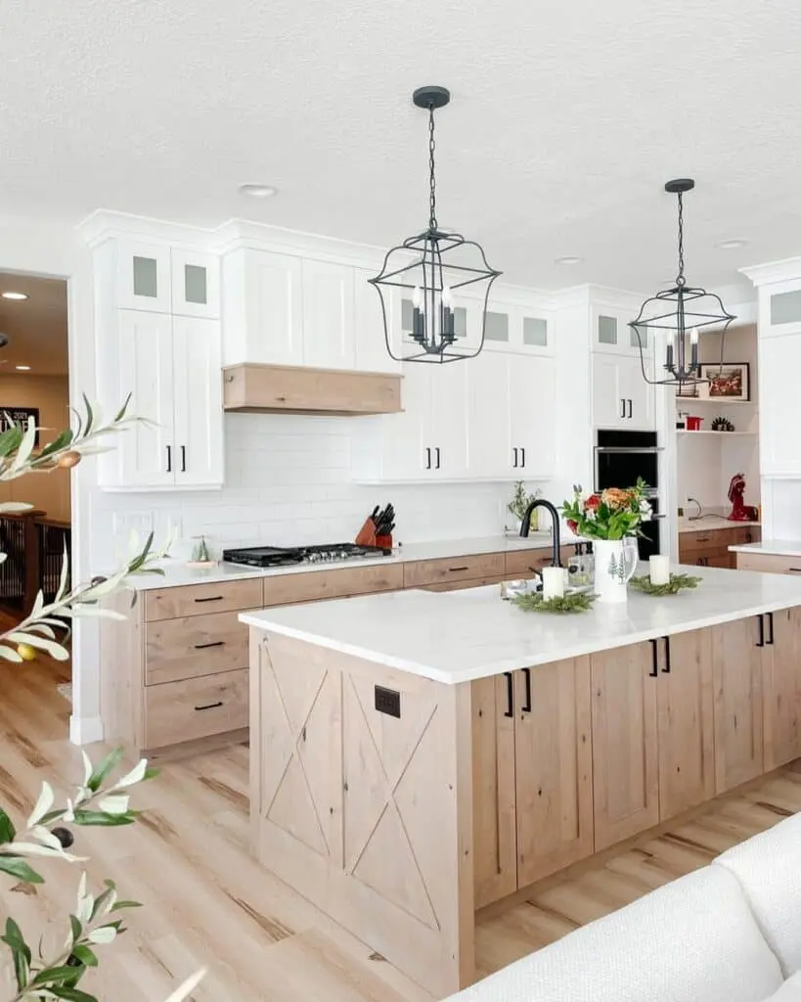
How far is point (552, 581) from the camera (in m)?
3.049
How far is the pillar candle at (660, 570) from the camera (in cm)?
348.2
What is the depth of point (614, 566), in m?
3.160
